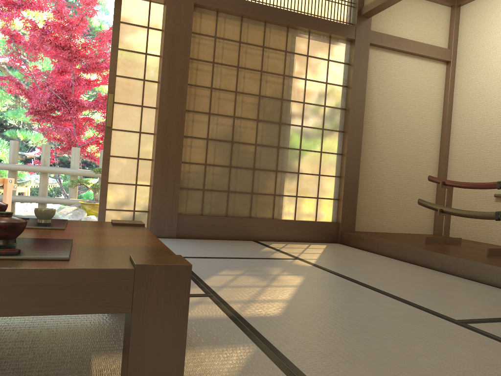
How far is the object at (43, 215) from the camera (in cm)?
163.5
